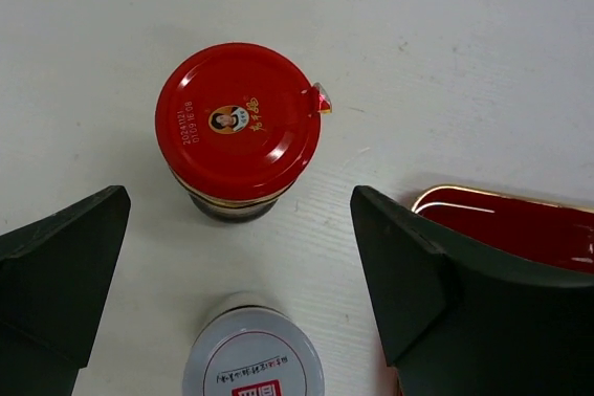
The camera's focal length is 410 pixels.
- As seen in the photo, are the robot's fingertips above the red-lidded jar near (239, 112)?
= no
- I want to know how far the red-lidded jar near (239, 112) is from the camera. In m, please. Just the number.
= 0.156
